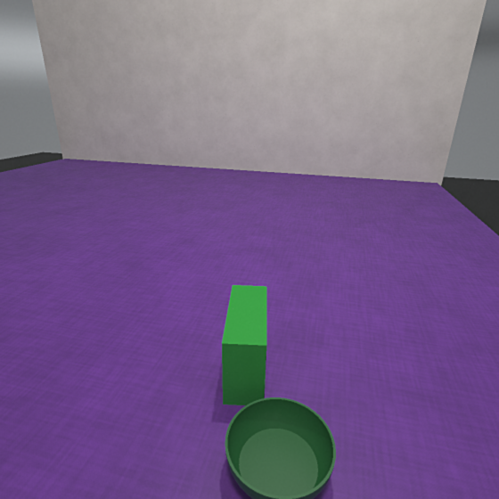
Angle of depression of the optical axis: 24 deg
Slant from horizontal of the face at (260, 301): 0 deg
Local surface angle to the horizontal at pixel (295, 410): 79 deg
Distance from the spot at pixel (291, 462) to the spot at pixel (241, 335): 88 mm
